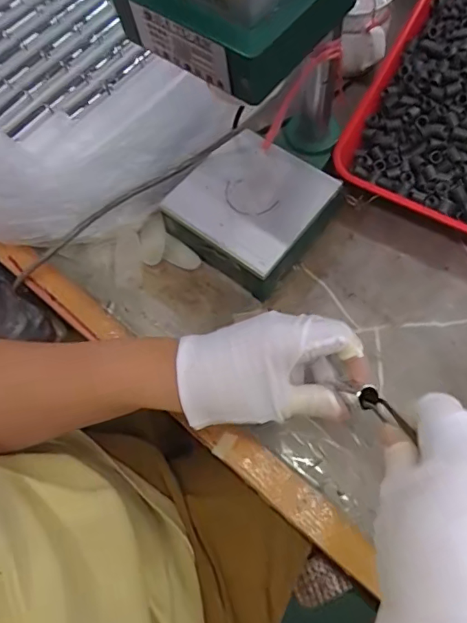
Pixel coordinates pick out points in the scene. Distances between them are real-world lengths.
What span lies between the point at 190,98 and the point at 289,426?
312 mm

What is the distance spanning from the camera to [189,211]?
437 millimetres

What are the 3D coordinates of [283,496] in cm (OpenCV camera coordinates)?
(3.8, 13.5, 37.3)

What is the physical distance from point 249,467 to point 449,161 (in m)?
0.33

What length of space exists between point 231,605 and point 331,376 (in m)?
0.21

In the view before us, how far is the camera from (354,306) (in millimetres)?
442

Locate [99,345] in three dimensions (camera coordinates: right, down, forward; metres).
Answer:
(-0.096, 0.023, 0.361)

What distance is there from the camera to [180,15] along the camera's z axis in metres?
0.24

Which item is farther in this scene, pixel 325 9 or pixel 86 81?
pixel 86 81

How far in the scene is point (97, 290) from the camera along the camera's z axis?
1.516 feet

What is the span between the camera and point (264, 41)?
216 mm

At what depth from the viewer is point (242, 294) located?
0.45 metres

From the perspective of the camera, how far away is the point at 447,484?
21.1 cm

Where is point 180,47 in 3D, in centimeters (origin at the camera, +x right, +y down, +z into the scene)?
(-2.8, -13.7, 24.0)

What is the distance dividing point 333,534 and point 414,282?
224 millimetres

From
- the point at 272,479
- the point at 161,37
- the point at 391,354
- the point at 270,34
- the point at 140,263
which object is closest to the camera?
the point at 270,34

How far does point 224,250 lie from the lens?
1.361ft

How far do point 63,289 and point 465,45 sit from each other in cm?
44.8

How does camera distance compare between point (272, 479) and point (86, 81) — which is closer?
point (272, 479)

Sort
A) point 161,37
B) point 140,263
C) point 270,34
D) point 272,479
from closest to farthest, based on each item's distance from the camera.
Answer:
point 270,34 < point 161,37 < point 272,479 < point 140,263

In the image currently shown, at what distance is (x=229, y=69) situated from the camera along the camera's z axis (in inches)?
9.06

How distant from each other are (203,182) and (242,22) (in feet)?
0.74

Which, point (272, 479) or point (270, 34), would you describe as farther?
point (272, 479)
